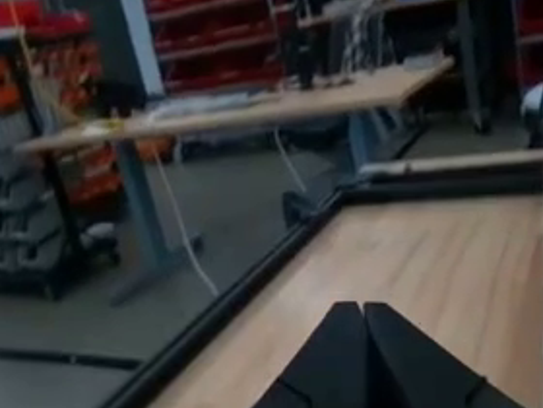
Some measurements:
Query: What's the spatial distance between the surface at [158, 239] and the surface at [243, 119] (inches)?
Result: 49.2 in
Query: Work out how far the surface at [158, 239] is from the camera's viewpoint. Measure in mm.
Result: 3532 mm
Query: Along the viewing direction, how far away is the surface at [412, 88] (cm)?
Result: 241.6 cm
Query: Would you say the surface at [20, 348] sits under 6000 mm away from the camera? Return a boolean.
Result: true
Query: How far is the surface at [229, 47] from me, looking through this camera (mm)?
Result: 5561 mm
